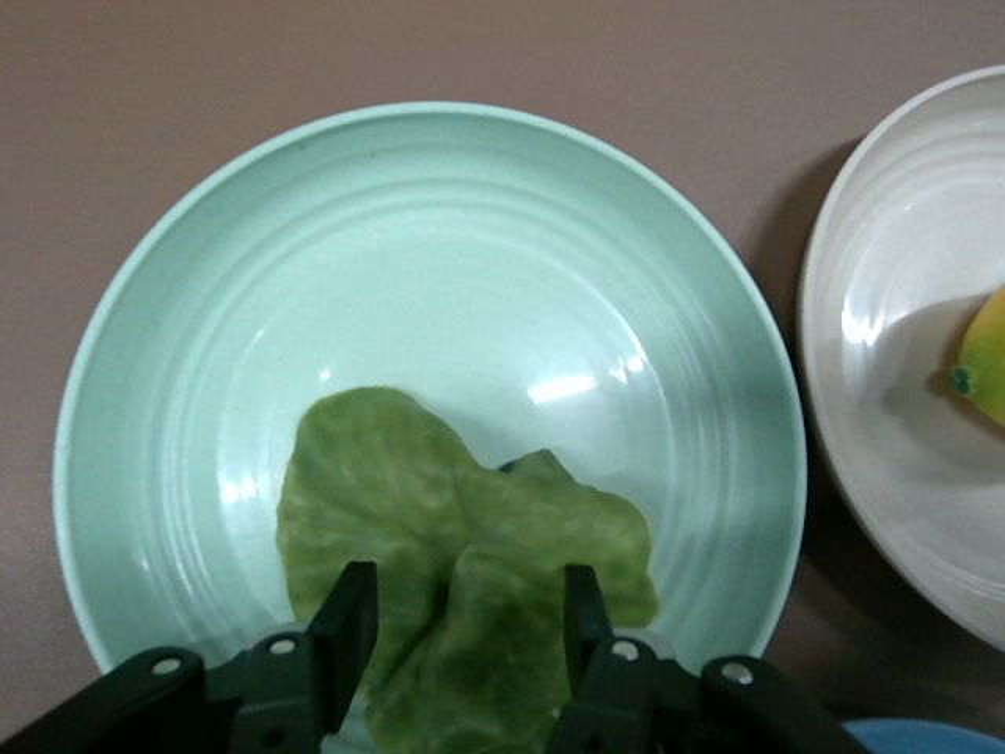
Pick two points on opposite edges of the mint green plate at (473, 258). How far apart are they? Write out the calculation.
Real span ≈ 19.5 cm
Edge pixels: (68, 386), (793, 386)
Span in the image = 793 - 68 = 725 px
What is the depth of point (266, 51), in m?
0.200
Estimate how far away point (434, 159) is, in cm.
18.1
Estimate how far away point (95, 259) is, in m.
0.184
